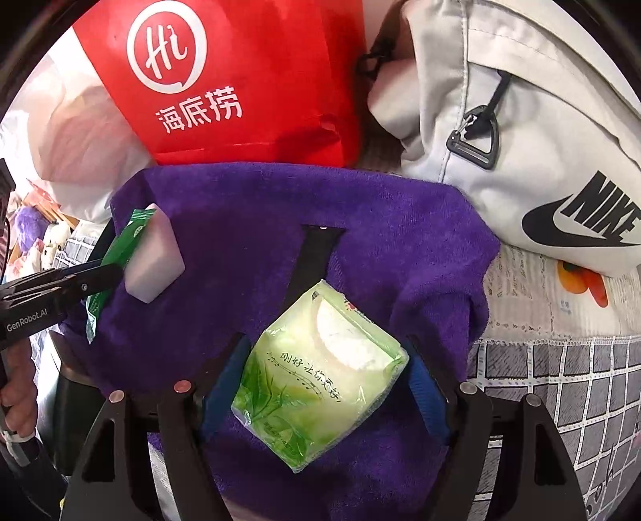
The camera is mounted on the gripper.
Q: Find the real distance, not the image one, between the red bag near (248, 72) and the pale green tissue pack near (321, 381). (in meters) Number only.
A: 0.176
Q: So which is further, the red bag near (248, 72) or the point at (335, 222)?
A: point at (335, 222)
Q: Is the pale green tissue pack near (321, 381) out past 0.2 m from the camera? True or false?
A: false
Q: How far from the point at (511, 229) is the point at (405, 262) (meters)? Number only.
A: 0.085
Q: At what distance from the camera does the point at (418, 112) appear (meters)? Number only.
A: 0.128
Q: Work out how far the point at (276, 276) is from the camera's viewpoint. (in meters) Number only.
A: 0.163
